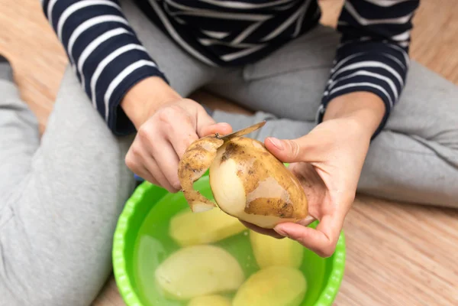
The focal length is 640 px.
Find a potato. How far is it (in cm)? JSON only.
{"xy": [244, 180], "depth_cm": 56.8}
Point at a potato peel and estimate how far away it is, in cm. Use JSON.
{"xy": [197, 170], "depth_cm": 54.8}
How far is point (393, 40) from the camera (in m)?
0.82
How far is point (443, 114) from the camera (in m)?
0.82
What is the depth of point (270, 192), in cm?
57.5
